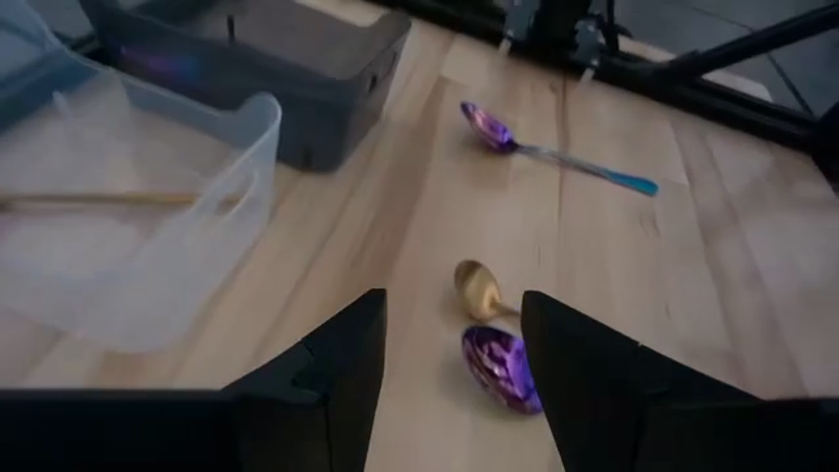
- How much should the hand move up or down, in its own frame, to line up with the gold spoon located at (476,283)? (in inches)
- down by 2.3 inches
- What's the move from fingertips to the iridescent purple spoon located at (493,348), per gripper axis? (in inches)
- right by 1.1 inches, then down by 3.0 inches, then forward by 3.8 inches
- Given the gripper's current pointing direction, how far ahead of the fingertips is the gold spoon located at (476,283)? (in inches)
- 5.6 inches
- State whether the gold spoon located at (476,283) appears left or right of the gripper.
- right
